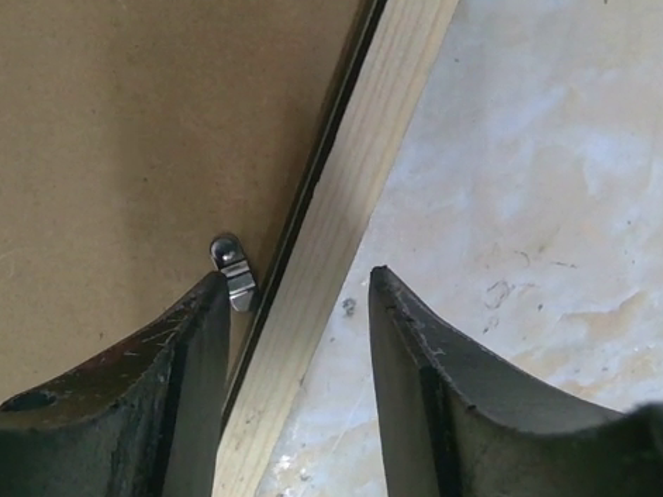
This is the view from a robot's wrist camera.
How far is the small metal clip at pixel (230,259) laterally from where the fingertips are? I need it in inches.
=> 0.7 left
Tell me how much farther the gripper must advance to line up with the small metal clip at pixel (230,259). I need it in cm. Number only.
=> 0.5
